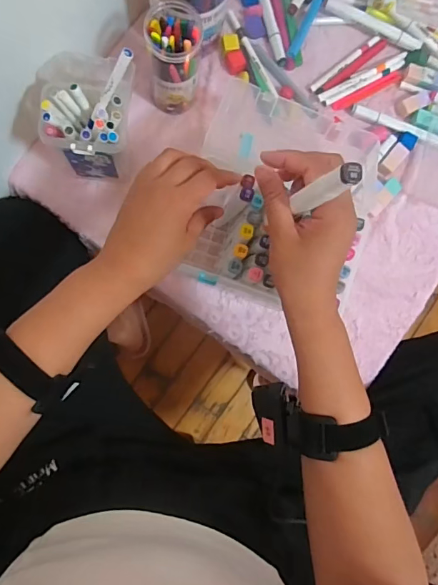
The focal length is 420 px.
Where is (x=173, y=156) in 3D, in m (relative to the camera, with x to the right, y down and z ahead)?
(-0.041, -0.122, 0.384)

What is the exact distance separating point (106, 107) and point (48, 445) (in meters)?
0.352

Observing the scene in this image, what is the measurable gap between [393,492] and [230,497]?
0.225 meters

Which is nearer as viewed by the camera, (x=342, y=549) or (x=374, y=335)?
(x=342, y=549)

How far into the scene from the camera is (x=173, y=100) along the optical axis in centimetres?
53.2

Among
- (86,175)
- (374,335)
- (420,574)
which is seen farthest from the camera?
(374,335)

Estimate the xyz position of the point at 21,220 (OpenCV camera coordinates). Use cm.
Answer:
(-21.4, -7.7, 45.8)

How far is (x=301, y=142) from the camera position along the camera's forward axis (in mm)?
580

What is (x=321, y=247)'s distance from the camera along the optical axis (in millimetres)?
318

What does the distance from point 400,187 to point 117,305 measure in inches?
16.69

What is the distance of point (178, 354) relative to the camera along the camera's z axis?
1024 mm

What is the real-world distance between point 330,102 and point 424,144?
0.143 metres

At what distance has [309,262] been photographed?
32.2cm

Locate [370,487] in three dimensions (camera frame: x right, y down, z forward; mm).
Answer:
(116, 150, 323)

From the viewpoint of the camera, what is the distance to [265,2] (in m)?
0.578

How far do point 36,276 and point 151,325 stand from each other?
57.5 centimetres

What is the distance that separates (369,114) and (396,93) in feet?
0.197

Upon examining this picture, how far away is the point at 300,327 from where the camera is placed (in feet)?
1.102

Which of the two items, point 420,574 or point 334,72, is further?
point 334,72

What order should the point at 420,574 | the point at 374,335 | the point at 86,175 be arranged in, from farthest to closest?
the point at 374,335, the point at 86,175, the point at 420,574

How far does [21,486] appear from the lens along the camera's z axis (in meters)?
0.425

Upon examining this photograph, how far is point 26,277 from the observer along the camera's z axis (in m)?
0.451

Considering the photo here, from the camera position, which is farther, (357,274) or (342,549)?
(357,274)
